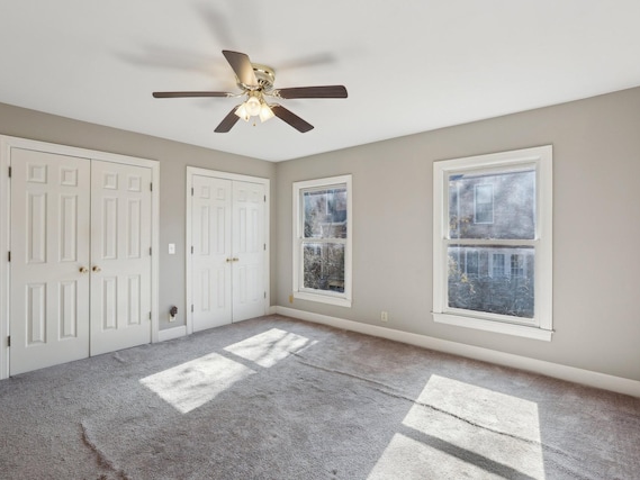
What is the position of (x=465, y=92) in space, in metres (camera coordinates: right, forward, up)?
(1.21, 2.93, 1.23)

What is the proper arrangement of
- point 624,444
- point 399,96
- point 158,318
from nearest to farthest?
point 624,444, point 399,96, point 158,318

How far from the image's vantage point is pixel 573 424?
2437 millimetres

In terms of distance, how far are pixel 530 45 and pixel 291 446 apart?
9.60ft

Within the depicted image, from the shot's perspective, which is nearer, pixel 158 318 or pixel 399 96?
pixel 399 96

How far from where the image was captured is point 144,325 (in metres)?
4.05

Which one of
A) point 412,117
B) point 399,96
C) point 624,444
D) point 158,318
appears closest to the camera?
point 624,444

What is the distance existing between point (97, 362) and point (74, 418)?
1156 mm

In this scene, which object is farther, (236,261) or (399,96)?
(236,261)

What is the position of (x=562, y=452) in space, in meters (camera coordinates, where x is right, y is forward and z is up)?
(1.47, 2.13, -1.29)

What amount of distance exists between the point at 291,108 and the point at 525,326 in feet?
9.98

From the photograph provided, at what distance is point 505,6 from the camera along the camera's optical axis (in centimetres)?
186

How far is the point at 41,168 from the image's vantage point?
10.7 feet

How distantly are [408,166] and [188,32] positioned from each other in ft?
9.16

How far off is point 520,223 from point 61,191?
14.9ft

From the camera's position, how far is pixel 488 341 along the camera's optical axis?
3605 mm

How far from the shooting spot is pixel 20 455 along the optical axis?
2.02 m

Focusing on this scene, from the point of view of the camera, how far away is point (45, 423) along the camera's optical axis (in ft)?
7.75

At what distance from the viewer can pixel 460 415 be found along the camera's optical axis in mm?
2542

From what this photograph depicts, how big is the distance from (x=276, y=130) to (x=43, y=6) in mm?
2327

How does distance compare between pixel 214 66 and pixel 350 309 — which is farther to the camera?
pixel 350 309

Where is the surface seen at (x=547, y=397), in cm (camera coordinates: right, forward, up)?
(182, 283, -126)

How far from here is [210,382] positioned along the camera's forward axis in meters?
3.02
